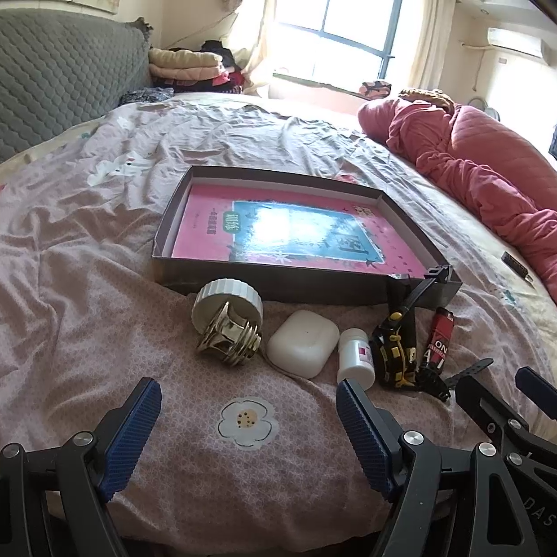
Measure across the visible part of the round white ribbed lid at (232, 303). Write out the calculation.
Actual size ≈ 4.7 cm
Edges: (193, 308), (261, 300)
Apparent size = √((261 − 193)² + (308 − 300)²) = 68 px
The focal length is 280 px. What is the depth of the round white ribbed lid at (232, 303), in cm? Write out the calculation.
Depth = focal length × actual size / apparent size = 280 × 4.7 / 68 = 19.4 cm
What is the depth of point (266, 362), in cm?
19.5
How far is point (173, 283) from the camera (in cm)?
21.4
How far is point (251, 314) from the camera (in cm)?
18.8
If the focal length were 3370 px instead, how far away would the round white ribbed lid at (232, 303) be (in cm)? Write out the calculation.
Depth = focal length × actual size / apparent size = 3370 × 4.7 / 68 = 232.9 cm
